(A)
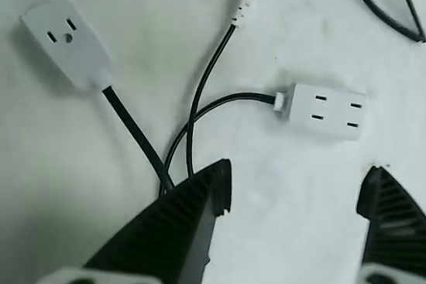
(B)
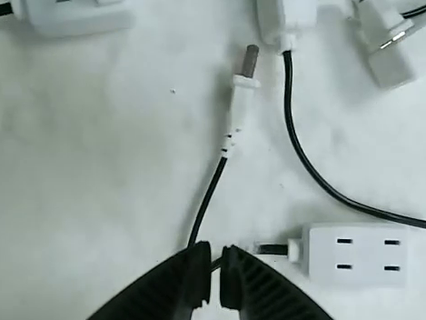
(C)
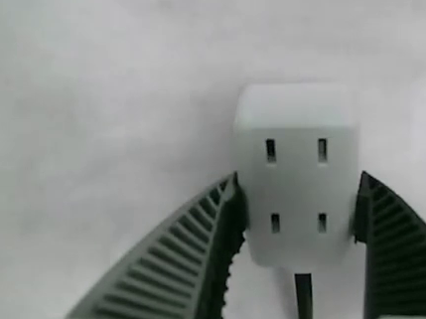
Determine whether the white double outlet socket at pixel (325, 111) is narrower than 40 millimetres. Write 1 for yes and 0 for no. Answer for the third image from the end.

1

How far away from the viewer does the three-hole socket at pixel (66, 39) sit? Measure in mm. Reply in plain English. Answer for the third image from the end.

The camera sees the three-hole socket at pixel (66, 39) at a depth of 194 millimetres.

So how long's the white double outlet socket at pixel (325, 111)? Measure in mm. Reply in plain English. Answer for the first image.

Along its longest axis, the white double outlet socket at pixel (325, 111) measures 53 millimetres.

